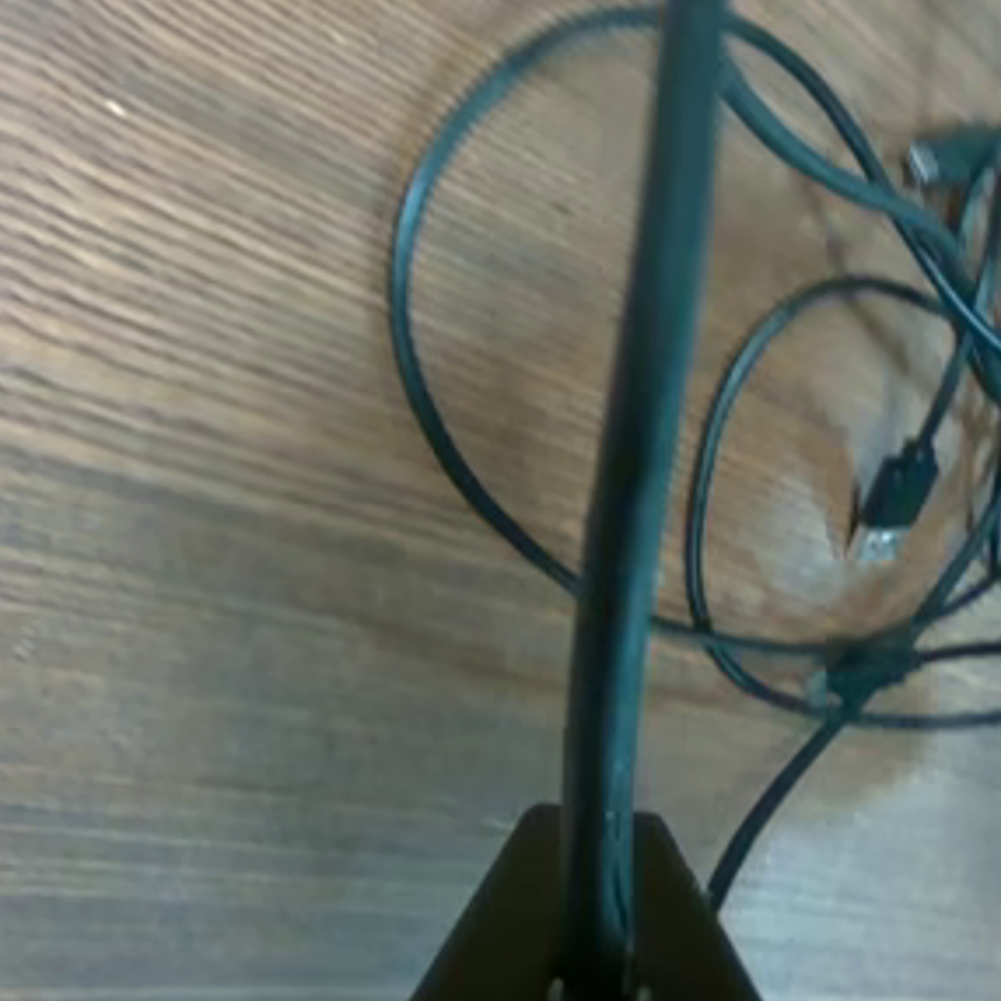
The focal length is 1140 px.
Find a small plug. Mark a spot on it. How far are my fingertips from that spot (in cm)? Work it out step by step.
Where the fingertips would meet: pixel (592, 866), depth: about 9.5 cm
Small plug: pixel (901, 484), depth: about 28.0 cm
Forward = object depth - fingertip depth = 28.0 - 9.5 = 18.5 cm
Right of the fingertips: about 7.4 cm
Down from the fingertips: about -2.9 cm
Straight-line distance = sqrt(forward^2 + right^2 + down^2) = sqrt(18.5^2 + 7.4^2 + (-2.9)^2) = 20.1 cm
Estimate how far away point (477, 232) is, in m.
0.201
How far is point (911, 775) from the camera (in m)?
0.302
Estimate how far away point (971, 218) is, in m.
0.282
